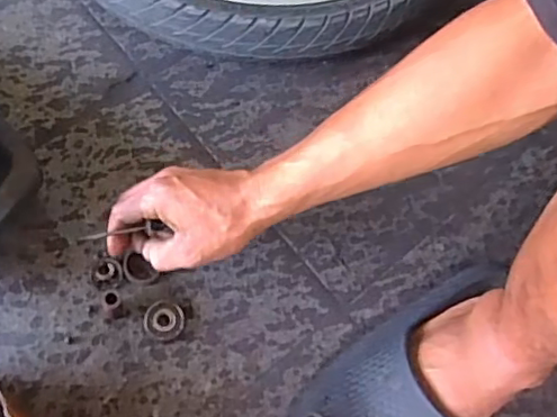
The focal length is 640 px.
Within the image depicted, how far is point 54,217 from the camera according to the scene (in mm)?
579

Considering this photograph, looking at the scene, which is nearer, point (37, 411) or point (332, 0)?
point (37, 411)

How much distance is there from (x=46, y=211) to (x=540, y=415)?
464 mm

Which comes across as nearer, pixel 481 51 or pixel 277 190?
pixel 481 51

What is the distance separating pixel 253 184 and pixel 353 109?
0.309 feet

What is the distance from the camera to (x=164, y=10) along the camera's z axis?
0.606 meters

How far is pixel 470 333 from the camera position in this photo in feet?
1.706

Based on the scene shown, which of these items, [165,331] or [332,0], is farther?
[332,0]

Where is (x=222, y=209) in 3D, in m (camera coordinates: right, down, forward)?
(-0.045, -0.001, 0.487)

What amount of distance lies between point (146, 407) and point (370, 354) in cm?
18.9

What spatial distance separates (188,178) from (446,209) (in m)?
0.278

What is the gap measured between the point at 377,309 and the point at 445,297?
0.193 feet

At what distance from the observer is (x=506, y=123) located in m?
0.443

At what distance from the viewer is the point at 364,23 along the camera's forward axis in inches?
25.16

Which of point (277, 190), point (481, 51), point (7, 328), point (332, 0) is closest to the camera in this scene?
point (481, 51)

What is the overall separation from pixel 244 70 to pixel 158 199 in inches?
9.25

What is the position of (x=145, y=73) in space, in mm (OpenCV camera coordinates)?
(-142, -144, 648)

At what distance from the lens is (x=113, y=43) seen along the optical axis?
655mm

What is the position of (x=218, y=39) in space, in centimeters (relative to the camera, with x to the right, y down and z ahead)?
(-6.0, -16.9, 61.4)

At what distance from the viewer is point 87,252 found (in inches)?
22.50

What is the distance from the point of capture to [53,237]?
1.879 feet

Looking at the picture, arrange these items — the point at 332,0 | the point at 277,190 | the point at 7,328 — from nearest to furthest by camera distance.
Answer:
the point at 277,190
the point at 7,328
the point at 332,0

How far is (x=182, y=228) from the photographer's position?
0.486m
